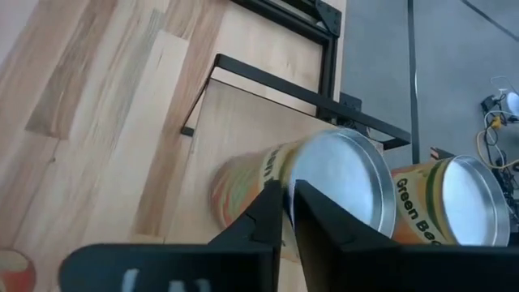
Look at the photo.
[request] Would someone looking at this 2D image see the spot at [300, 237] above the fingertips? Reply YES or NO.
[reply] NO
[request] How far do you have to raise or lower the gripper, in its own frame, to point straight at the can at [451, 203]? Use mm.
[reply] 31 mm down
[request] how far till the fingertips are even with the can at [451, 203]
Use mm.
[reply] 38 mm
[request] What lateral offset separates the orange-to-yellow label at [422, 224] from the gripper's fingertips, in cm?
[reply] 9.2 cm to the right
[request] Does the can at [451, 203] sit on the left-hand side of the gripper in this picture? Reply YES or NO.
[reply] NO
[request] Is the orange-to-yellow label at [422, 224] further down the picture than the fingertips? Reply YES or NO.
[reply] YES
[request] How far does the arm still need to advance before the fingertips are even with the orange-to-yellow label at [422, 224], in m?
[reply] 0.043 m
